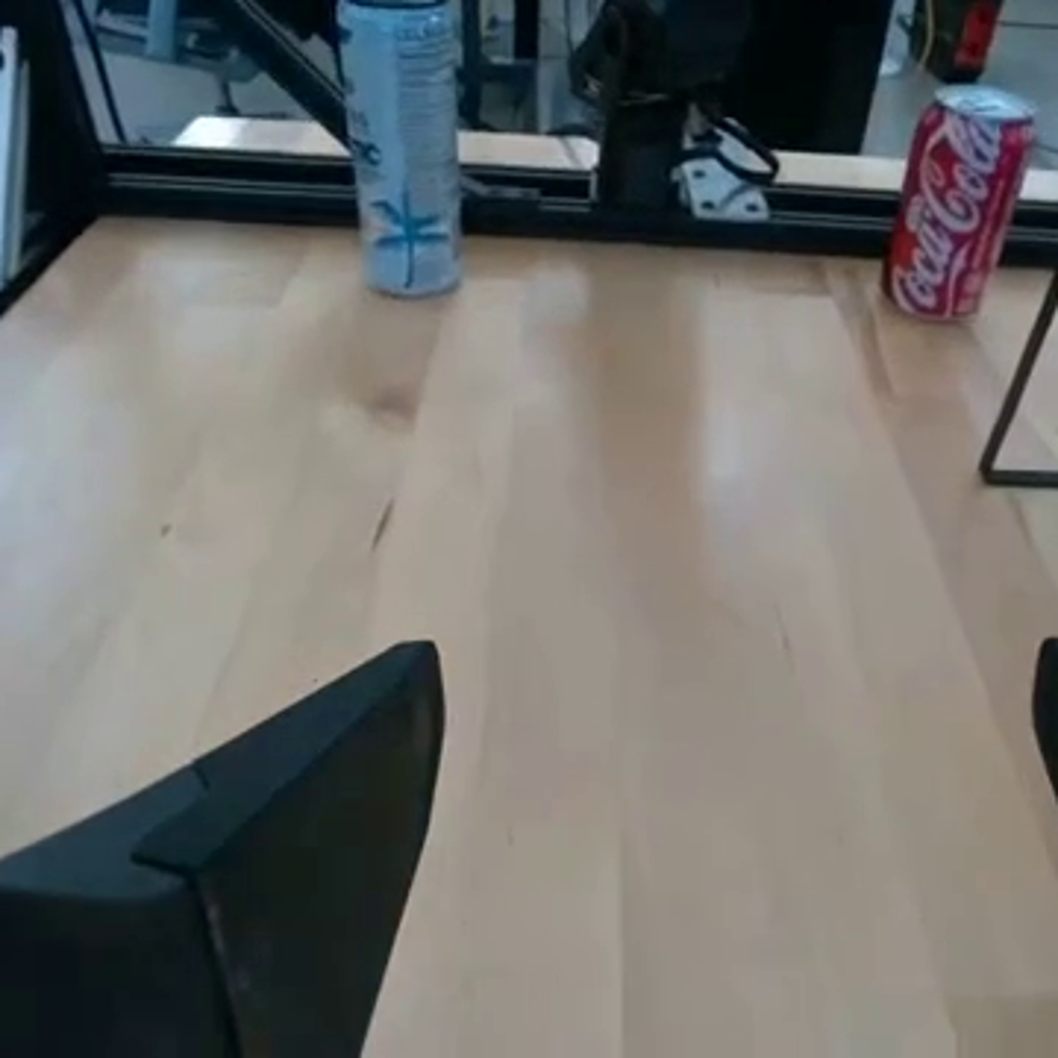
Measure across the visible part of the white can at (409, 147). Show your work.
Physical span ≈ 5.6 cm
Opposite edges: (350, 149), (456, 146)
Span in the image = √((456 - 350)² + (149 - 146)²) = 106 px
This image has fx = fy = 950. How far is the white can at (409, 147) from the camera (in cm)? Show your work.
Depth = focal length × physical span / span in the image = 950 × 5.6 / 106 = 50.2 cm
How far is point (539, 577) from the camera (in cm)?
38.8
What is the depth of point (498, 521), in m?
0.411
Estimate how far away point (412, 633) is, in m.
0.359
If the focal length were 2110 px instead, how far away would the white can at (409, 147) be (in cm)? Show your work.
Depth = focal length × physical span / span in the image = 2110 × 5.6 / 106 = 111.5 cm
